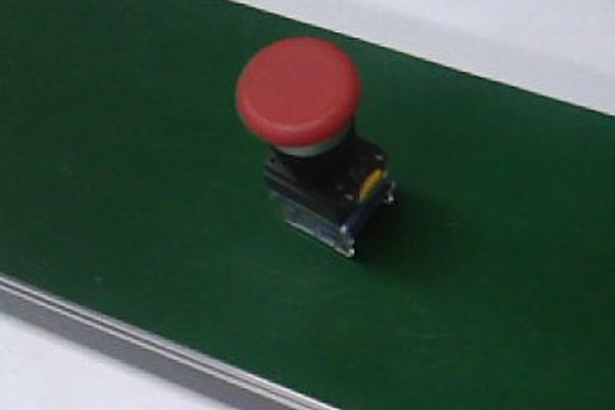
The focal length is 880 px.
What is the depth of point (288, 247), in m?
0.328
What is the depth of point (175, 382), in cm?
39.0
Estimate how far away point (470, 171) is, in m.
0.332
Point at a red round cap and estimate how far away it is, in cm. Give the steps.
Position in the image: (299, 90)
Endpoints: (236, 92), (358, 92)
Size in pixels = 358 - 236 = 122 px
Real size ~ 3.5 cm
Distance from the camera = focal length * real size / size in pixels = 880 * 3.5 / 122 = 25.2 cm
